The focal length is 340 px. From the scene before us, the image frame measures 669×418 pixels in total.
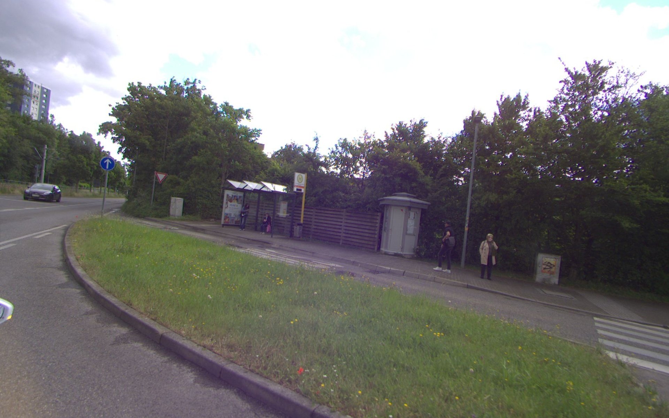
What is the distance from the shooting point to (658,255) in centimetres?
1383

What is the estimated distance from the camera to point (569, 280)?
14.6m

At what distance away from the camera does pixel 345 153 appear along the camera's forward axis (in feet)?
65.4

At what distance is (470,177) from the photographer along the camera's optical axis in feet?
51.9

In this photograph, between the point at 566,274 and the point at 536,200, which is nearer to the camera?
the point at 536,200

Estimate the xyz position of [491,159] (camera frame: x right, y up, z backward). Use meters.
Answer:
(7.35, 2.71, -16.32)

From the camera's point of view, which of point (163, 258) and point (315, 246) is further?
point (315, 246)

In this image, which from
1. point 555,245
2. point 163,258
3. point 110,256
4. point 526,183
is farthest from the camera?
point 555,245

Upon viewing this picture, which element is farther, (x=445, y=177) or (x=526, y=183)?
(x=445, y=177)

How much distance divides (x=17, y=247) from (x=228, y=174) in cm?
1788

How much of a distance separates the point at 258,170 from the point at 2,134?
190 feet

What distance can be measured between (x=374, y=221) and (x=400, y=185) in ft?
6.88

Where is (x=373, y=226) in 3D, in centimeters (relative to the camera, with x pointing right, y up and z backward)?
(182, -38, -1659)

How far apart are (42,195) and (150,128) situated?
12.0 meters

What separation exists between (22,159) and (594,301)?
101 m

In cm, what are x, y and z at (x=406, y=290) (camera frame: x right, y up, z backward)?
(180, -178, -881)

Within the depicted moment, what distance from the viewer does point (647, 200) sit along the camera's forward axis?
11636mm

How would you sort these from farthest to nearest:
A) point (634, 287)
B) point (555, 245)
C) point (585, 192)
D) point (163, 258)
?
1. point (555, 245)
2. point (634, 287)
3. point (585, 192)
4. point (163, 258)

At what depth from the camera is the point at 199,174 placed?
25.1 m

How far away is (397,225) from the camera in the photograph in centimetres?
1523

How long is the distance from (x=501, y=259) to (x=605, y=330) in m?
8.77

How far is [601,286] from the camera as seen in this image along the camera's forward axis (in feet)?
45.1

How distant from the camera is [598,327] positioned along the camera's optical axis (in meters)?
7.66
